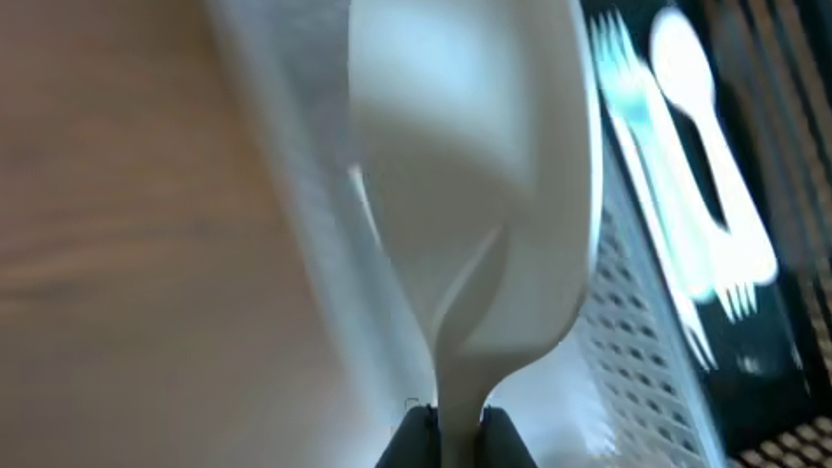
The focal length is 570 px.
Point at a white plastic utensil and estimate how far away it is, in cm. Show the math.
Pixel: (682, 69)
Endpoints: (670, 7), (756, 309)
Apparent span = sqrt((756 - 670)^2 + (309 - 7)^2) = 314 px
Physical span: about 18.1 cm
Distance from the camera = focal length * physical span / apparent span = 570 * 18.1 / 314 = 32.9 cm
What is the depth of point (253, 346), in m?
0.296
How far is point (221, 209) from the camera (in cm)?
29.7
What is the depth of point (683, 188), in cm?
32.1
